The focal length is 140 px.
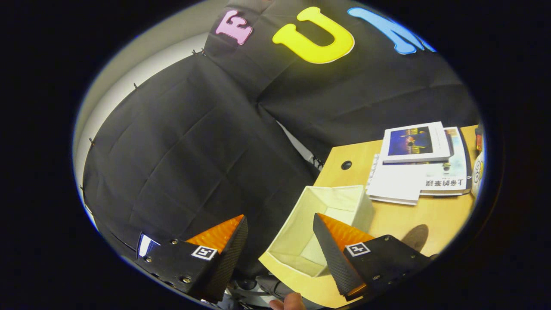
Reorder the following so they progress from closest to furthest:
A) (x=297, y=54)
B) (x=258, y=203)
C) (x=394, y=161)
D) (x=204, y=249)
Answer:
(x=204, y=249) → (x=394, y=161) → (x=297, y=54) → (x=258, y=203)

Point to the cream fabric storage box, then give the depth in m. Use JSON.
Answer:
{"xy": [306, 234], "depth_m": 0.406}

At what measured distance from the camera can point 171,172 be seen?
63.6 cm

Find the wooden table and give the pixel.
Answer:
(434, 215)

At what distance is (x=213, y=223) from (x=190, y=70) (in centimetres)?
125.2

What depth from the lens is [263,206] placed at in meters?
0.873

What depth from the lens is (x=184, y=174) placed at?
2.215 ft

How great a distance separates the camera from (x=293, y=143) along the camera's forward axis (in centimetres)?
101.6

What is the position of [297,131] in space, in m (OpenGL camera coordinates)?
(0.113, 0.223, -0.922)

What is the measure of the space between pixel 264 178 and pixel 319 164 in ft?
1.526

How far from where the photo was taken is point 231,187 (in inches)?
31.18

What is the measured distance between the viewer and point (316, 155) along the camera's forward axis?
1023 millimetres

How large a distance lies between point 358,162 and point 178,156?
944mm

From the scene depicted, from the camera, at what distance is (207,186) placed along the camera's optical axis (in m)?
0.731

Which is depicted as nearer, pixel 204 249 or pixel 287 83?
pixel 204 249

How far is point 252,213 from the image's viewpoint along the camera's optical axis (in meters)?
0.835

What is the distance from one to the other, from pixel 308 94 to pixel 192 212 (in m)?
0.995

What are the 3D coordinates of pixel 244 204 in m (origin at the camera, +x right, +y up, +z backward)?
(-0.223, -0.314, -0.817)

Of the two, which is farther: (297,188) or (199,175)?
(297,188)
